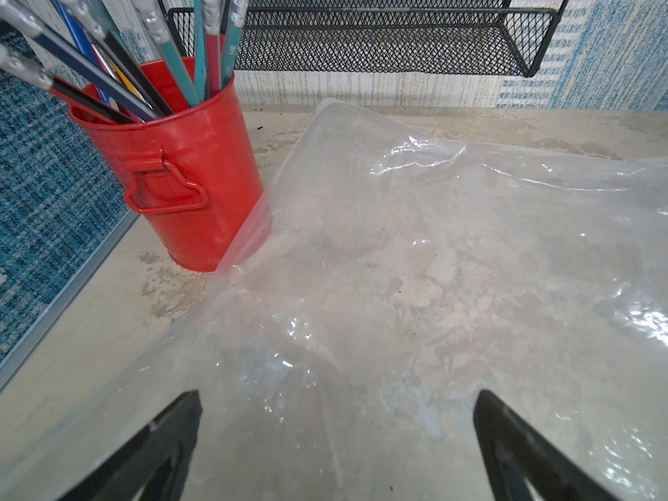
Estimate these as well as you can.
So how far is the point at (658, 190) from the point at (239, 348) (cm)? Reply in plain English.
Answer:
About 38.6 centimetres apart.
The point at (564, 153): more than 60 centimetres from the lens or not? Return a boolean.
Answer:
false
I need the actual distance from the point at (564, 153) to the point at (455, 464), not the on-screen one. (in cm) Reply in plain English.
Answer:
They're about 31.6 centimetres apart.
distance from camera to the point at (239, 348) (cm)? Reply in plain English.
Answer:
The point at (239, 348) sits about 18.2 centimetres away.
The point at (455, 464) vs the point at (658, 190): is the first one nearer the camera? Return a boolean.
Answer:
true
If I'm looking through this camera, how far away is the point at (203, 195) (cm)? Reply in plain English.
Answer:
Close to 17.2 centimetres.
how far is the point at (235, 324) from the point at (389, 259) in real life
(in cm) Reply in plain English.
Answer:
Around 12.0 centimetres.
